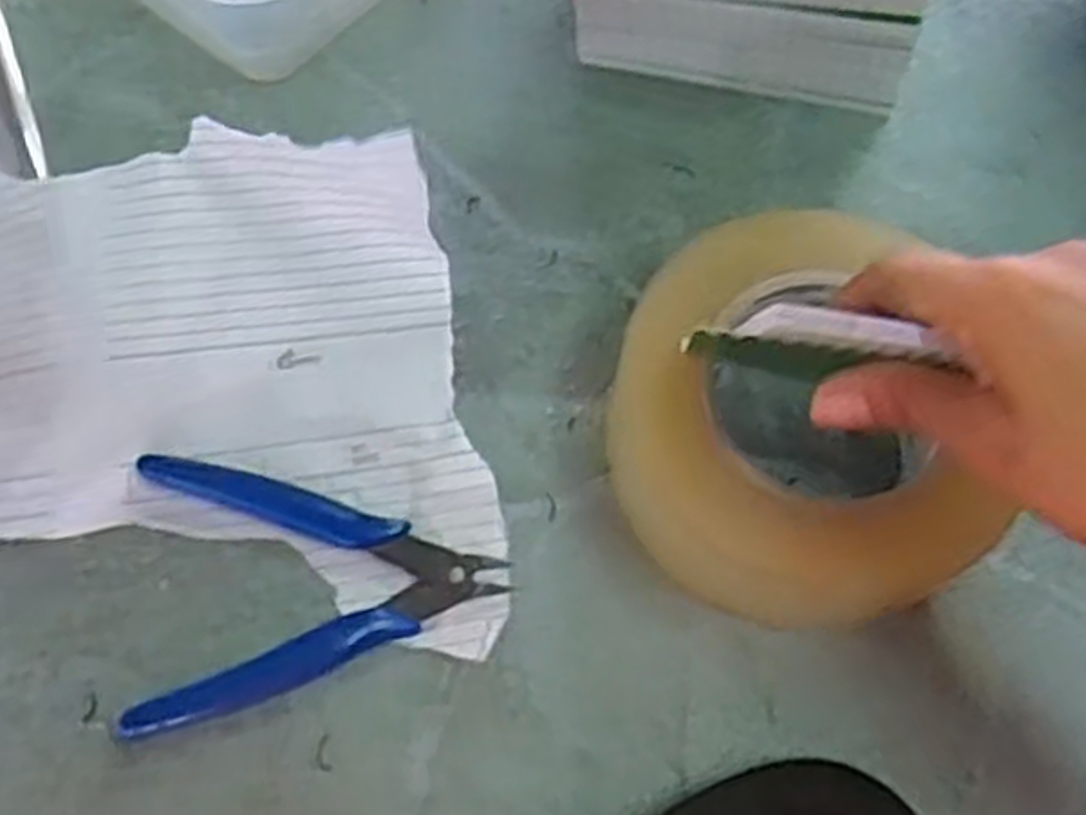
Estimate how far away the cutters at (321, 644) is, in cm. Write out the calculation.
Edge pixels: (117, 736), (507, 565)
Actual size ≈ 13.7 cm
Apparent size = √((507 − 117)² + (736 − 565)²) = 426 px
Focal length ≈ 1180 px
Distance = focal length × actual size / apparent size = 1180 × 13.7 / 426 = 37.9 cm
